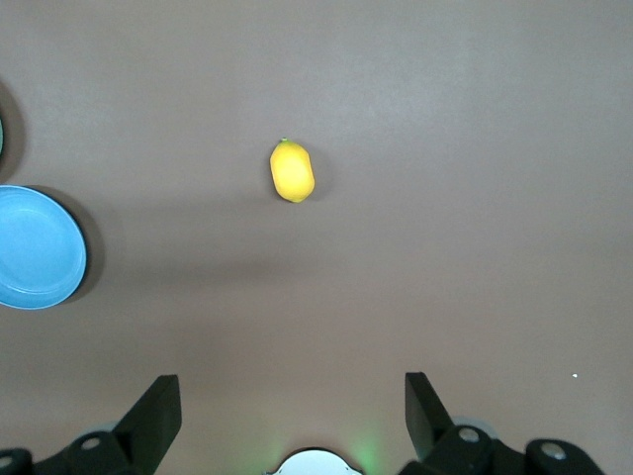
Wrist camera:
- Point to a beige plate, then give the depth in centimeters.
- I can't find the beige plate in this picture.
- What's the camera's distance to point (192, 134)?
- roughly 57.0 centimetres
- Can you see whether point (202, 277) or the lemon is farther from the camera?
- point (202, 277)
